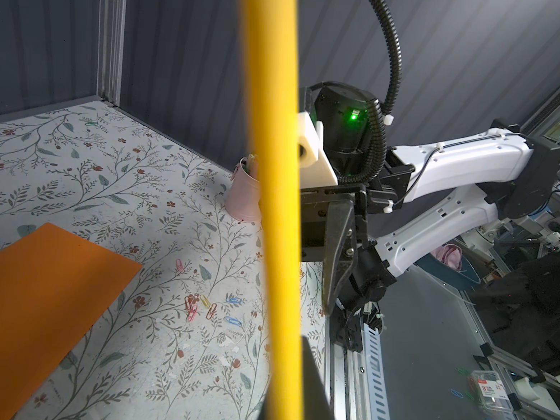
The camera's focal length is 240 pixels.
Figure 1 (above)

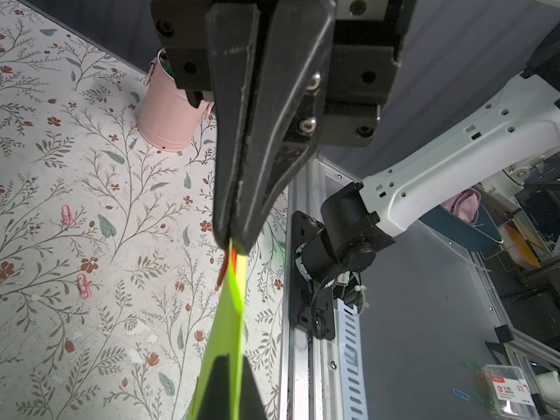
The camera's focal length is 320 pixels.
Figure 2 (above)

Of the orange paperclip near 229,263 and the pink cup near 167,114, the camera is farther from the pink cup.
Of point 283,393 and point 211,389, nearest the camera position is point 211,389.
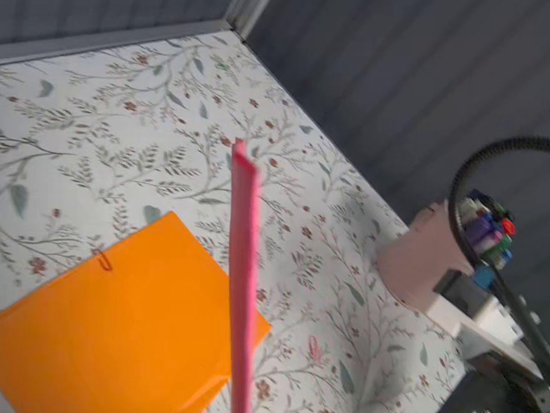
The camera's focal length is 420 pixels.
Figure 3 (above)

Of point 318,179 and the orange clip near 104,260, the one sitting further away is point 318,179.
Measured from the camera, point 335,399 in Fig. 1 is 385 mm away.
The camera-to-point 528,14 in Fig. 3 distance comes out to 605 mm.
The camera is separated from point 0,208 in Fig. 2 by 294 mm.
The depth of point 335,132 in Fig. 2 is 159 mm.
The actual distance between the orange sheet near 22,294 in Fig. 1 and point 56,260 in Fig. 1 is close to 51 mm.
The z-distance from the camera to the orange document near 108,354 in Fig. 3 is 314 mm.
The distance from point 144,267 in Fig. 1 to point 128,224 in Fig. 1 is 90 mm.
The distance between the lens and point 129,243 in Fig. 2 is 364 mm.
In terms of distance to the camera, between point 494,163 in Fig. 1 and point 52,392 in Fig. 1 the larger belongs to point 494,163 in Fig. 1.
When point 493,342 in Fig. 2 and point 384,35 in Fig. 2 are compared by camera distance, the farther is point 493,342 in Fig. 2.
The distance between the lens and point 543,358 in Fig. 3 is 352 mm.
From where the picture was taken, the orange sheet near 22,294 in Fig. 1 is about 314 mm away.
